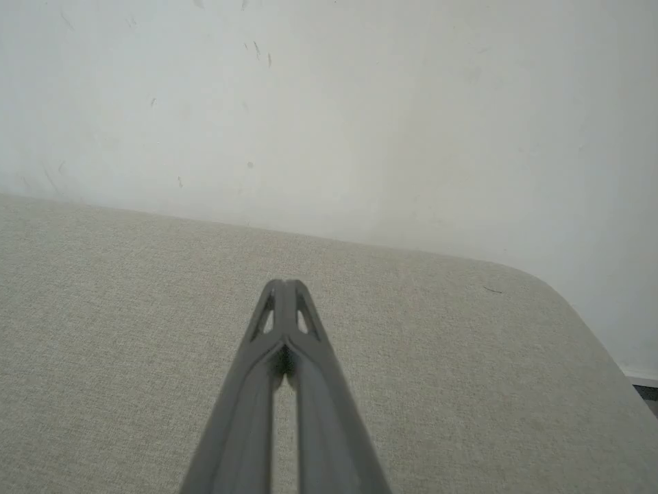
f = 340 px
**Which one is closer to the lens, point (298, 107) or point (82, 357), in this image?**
Point (82, 357).

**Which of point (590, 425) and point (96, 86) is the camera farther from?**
Point (96, 86).

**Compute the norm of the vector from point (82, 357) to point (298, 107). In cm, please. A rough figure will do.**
Roughly 38 centimetres.

